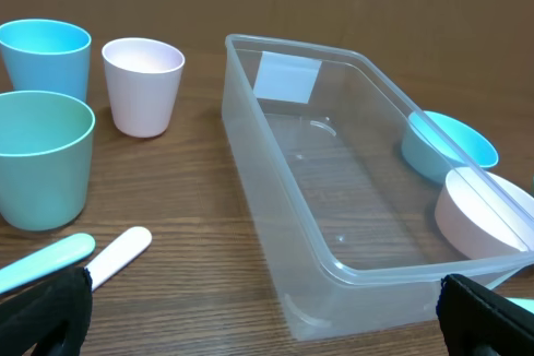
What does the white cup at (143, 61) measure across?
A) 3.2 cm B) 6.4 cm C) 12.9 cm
B
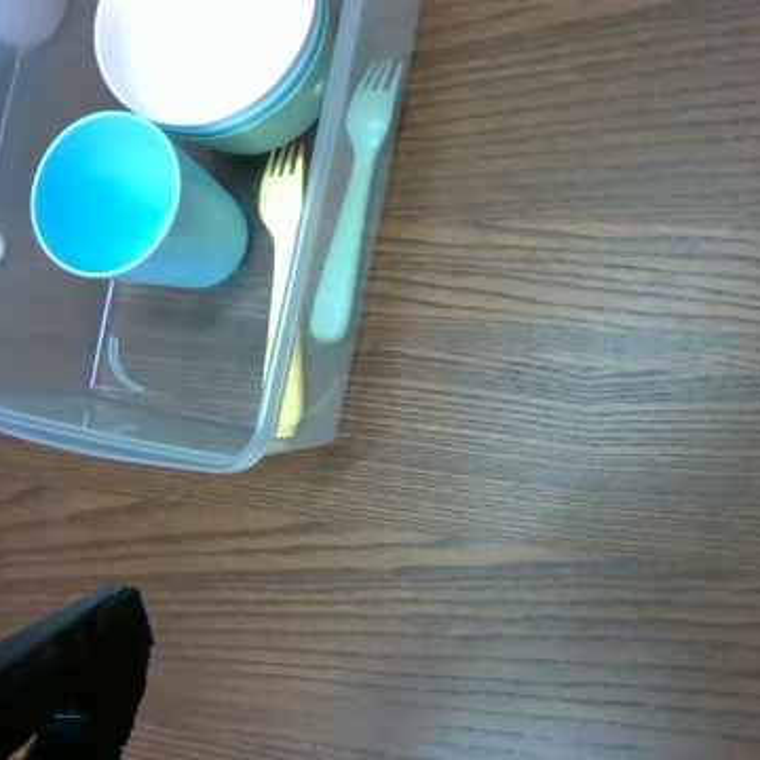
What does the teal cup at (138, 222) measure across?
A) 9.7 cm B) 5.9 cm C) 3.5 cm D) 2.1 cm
A
